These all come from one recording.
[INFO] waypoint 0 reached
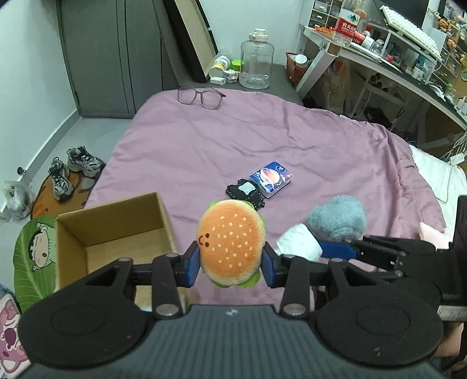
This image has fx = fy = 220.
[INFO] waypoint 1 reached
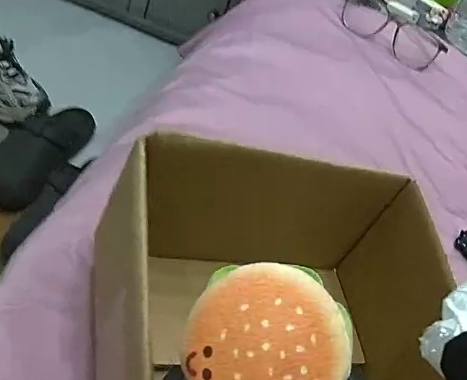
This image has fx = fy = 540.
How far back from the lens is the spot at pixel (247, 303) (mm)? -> 134 millimetres
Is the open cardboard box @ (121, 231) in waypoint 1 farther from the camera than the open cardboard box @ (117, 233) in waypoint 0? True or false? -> false
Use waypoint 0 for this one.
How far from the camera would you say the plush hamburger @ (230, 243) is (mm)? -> 130 millimetres
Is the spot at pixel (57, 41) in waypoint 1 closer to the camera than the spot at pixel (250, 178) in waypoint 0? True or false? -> false
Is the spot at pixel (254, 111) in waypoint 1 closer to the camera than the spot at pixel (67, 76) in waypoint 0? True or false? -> true
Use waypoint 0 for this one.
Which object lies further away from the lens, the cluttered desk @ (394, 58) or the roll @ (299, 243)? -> the cluttered desk
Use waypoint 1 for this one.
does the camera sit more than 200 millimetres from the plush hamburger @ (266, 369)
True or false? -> false
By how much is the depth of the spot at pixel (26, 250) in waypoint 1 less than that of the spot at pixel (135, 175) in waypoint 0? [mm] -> 81 millimetres
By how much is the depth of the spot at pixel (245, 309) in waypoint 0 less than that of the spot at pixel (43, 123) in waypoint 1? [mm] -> 904 millimetres
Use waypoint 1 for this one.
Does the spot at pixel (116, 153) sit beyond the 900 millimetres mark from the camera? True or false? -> false
